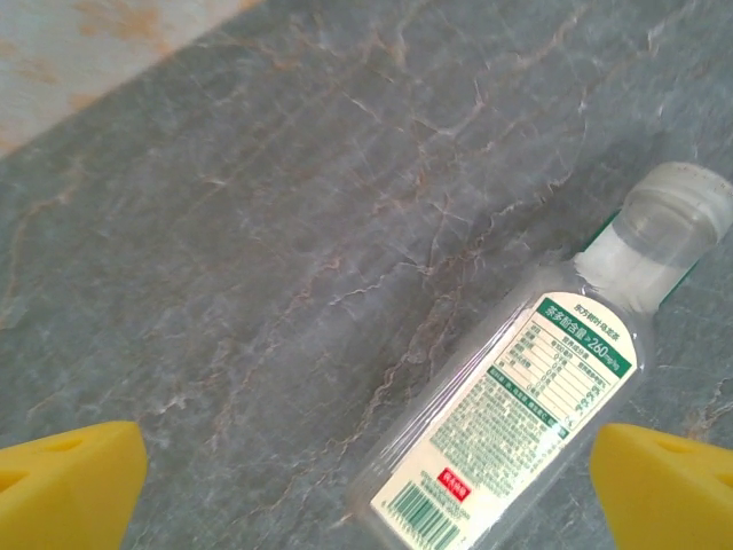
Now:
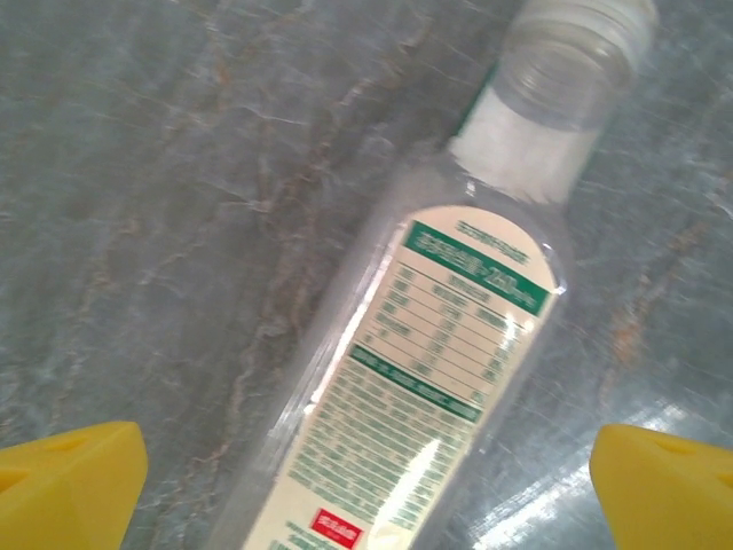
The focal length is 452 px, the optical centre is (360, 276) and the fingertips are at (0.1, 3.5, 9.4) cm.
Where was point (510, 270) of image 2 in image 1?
[606, 343]
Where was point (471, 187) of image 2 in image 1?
[588, 285]
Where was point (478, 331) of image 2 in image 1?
[577, 377]
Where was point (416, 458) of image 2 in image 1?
[518, 450]
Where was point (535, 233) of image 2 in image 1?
[628, 324]
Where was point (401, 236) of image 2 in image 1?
[534, 305]
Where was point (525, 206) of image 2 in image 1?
[624, 307]
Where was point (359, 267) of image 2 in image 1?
[499, 319]
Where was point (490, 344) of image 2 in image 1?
[584, 387]
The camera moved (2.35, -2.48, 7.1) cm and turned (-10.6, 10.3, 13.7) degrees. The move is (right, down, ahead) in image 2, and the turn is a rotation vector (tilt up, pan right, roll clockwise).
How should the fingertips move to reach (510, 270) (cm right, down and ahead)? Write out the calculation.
In image 1: (606, 343)
Lens distortion: small
Corrected for the turn = (606, 343) rotated by (10.6, -10.3, -13.7) degrees = (508, 211)
Shift in y = 211 - 270 = -59 px
Pixels from centre = 211 - 276 = -65 px
Depth = (focal length * move down - pixels from centre * move ahead) / shift = (452 * (-2.48) - (-65) * 7.1) / (-59) = (-1120.96 - (-461.5)) / (-59) = -659.46 / (-59) = 11.2 cm
Right of the camera = (x - centre x) * depth / focal length = (510 - 360) * 11.2 / 452 = 3.7 cm
Down from the camera = (y - centre y) * depth / focal length = (270 - 276) * 11.2 / 452 = -0.1 cm
Offset = (right, down, depth) - fingertips = (3.7, -0.1, 11.2) - (0.1, 3.5, 9.4) = (3.6, -3.6, 1.8) cm
Between the fingers? no
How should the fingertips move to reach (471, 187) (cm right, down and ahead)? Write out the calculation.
In image 1: (588, 285)
Lens distortion: small
Corrected for the turn = (588, 285) rotated by (10.6, -10.3, -13.7) degrees = (484, 161)
Shift in y = 161 - 187 = -26 px
Pixels from centre = 161 - 276 = -115 px
Depth = (focal length * move down - pixels from centre * move ahead) / shift = (452 * (-2.48) - (-115) * 7.1) / (-26) = (-1120.96 - (-816.5)) / (-26) = -304.46 / (-26) = 11.7 cm
Right of the camera = (x - centre x) * depth / focal length = (471 - 360) * 11.7 / 452 = 2.9 cm
Down from the camera = (y - centre y) * depth / focal length = (187 - 276) * 11.7 / 452 = -2.3 cm
Offset = (right, down, depth) - fingertips = (2.9, -2.3, 11.7) - (0.1, 3.5, 9.4) = (2.8, -5.8, 2.3) cm
Between the fingers? no
